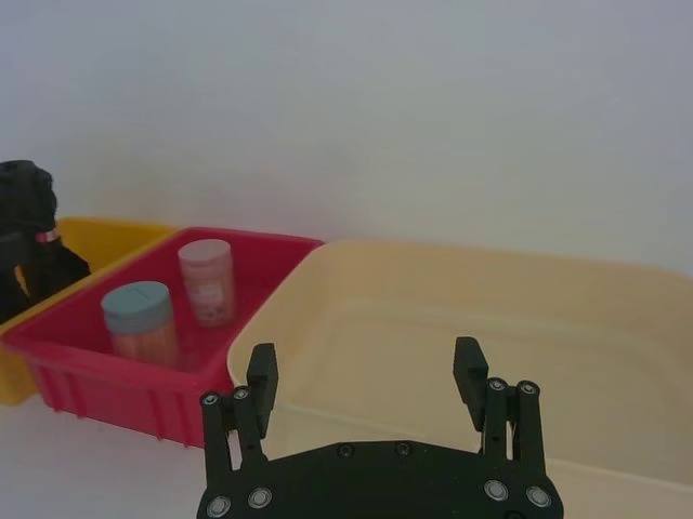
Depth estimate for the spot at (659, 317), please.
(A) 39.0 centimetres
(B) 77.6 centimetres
A

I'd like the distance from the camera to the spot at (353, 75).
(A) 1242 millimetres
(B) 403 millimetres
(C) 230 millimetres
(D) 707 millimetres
B

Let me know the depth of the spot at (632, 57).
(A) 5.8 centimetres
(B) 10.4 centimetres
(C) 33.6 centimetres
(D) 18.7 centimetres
C

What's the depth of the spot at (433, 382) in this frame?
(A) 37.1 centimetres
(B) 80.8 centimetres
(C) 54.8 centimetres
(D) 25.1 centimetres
A

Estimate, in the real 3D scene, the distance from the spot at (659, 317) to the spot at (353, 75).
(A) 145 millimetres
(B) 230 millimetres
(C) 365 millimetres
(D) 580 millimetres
C

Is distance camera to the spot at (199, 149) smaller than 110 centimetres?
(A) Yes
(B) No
A

